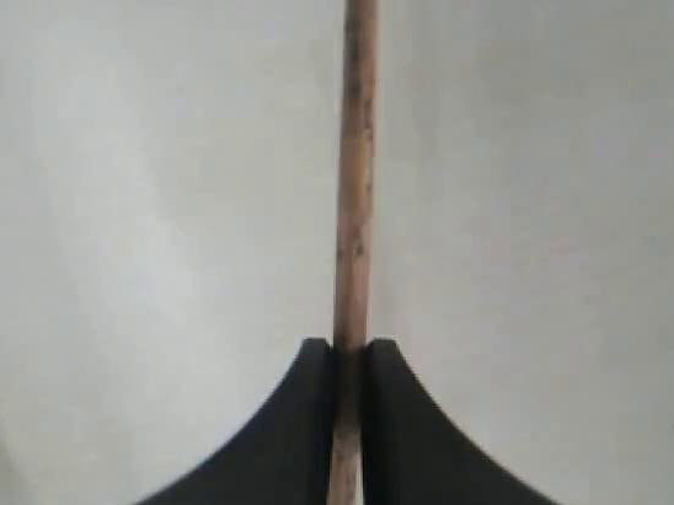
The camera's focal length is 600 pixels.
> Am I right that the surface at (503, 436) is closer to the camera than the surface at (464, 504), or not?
No
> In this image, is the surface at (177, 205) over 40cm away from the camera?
No
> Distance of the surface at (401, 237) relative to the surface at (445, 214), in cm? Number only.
1.4
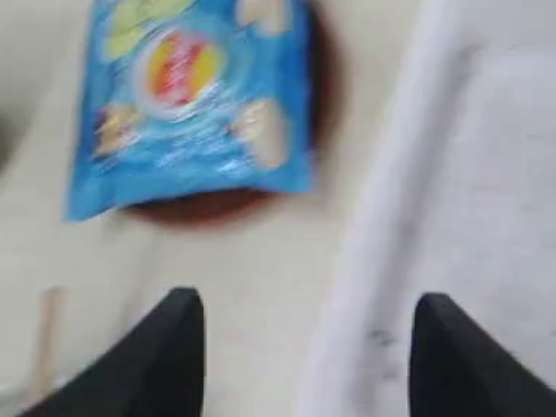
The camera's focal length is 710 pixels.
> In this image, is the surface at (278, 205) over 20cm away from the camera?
Yes
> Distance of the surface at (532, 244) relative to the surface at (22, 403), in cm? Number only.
26.3
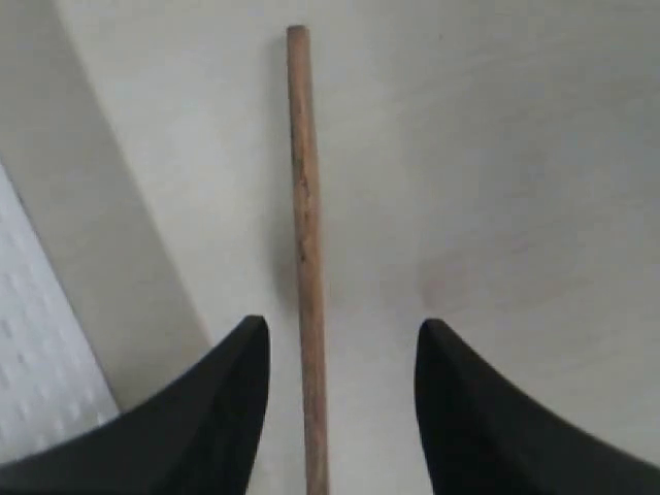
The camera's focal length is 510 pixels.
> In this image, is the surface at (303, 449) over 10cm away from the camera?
Yes
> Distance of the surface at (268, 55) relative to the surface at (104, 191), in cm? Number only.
6.2
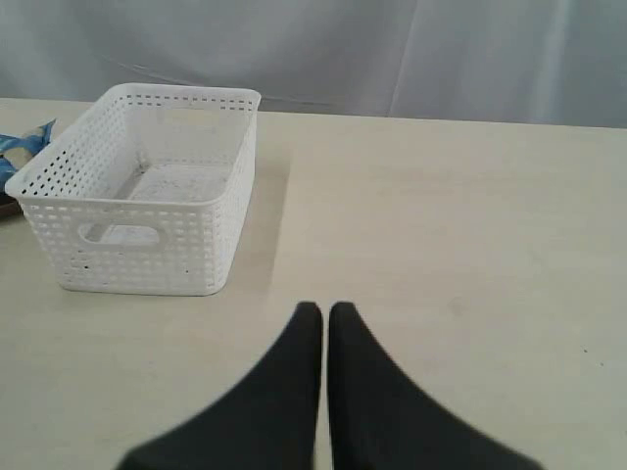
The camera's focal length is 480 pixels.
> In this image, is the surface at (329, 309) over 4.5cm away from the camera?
Yes
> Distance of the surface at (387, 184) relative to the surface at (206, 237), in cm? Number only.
24.7
